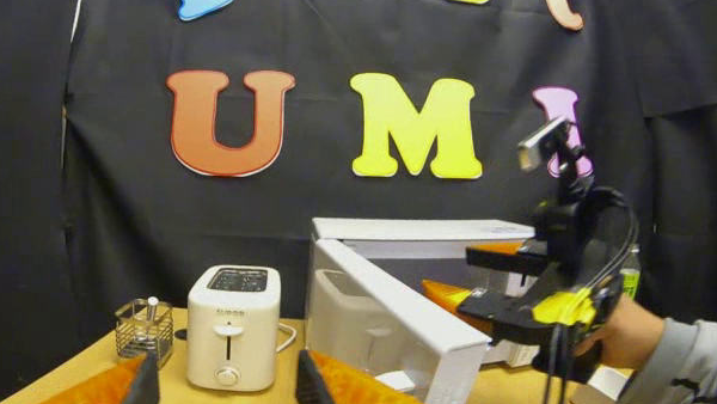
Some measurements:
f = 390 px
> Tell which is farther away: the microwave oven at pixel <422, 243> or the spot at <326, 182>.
the spot at <326, 182>
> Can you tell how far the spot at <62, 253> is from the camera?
about 25.7 in
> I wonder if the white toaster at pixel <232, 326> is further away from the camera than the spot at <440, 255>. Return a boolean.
false
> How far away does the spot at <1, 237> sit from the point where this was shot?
about 19.6 in
